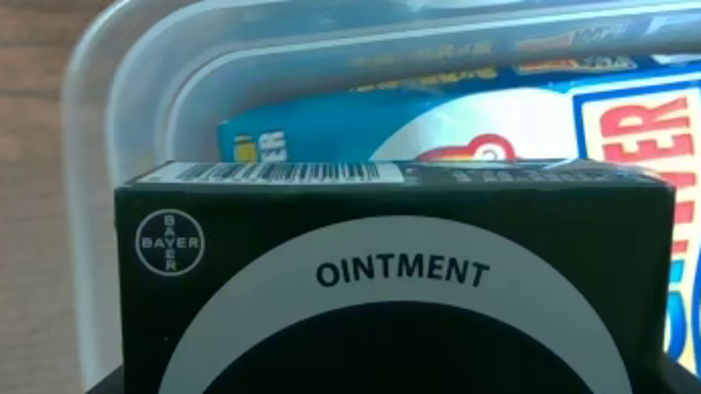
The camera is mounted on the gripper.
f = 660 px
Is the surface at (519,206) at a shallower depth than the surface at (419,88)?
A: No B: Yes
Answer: B
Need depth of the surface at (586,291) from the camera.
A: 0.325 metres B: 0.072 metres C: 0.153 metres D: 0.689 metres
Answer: B
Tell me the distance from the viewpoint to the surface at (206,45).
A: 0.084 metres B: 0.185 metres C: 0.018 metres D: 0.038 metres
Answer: B
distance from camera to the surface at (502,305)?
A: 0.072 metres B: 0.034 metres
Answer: A
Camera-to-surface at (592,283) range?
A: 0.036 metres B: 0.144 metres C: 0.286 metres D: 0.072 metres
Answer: D
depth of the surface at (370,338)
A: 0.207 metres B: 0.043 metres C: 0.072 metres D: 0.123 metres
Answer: C
